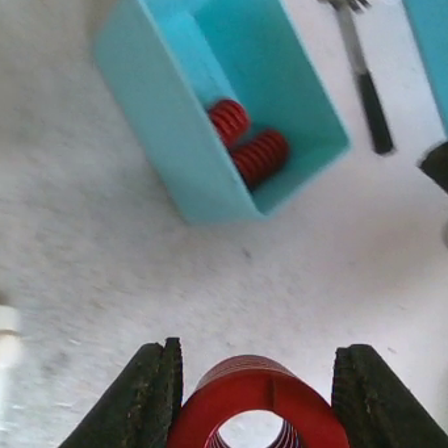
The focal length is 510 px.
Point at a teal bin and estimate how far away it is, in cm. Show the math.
Position in the image: (196, 33)
Endpoints: (132, 126), (299, 43)
Size in pixels = √((299 - 132)² + (126 - 43)²) = 186 px
Real size ≈ 12.1 cm
Depth = focal length · real size / size in pixels = 510 · 12.1 / 186 = 33.2 cm
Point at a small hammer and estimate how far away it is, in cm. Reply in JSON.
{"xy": [346, 0], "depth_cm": 50.4}
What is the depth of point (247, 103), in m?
0.38
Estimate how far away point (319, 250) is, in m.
0.41
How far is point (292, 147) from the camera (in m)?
0.36
